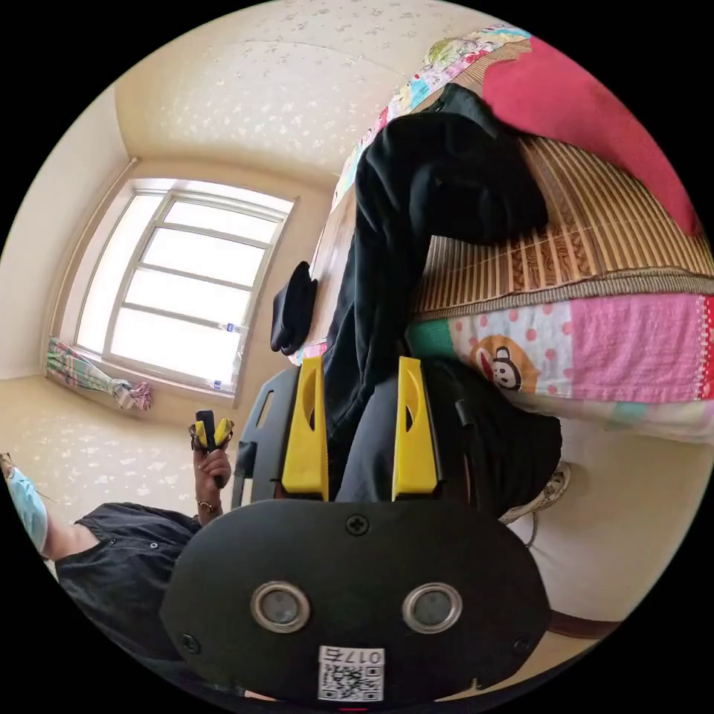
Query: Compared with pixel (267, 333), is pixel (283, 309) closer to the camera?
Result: Yep
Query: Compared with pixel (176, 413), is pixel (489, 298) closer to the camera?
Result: Yep
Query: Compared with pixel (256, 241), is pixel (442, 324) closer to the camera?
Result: Yep
